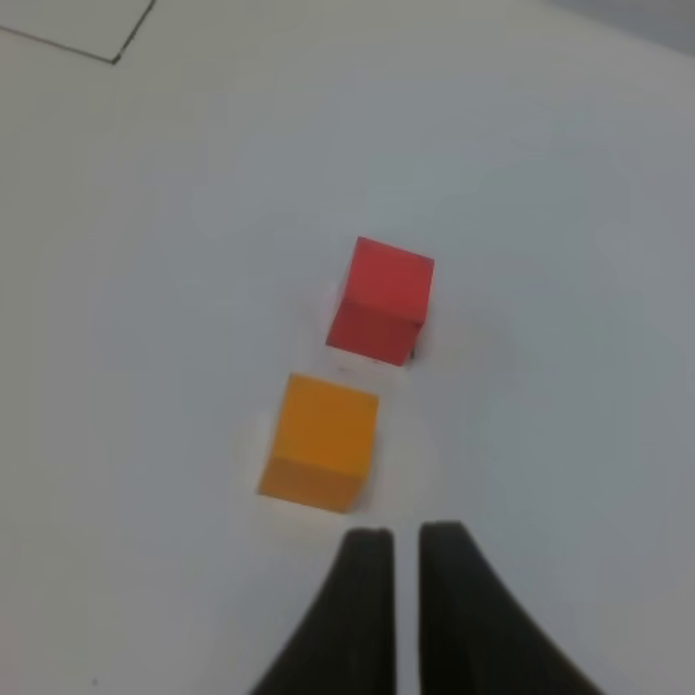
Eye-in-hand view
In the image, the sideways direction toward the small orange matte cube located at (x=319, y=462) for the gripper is left.
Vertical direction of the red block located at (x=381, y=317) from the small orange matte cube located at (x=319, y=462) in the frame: up
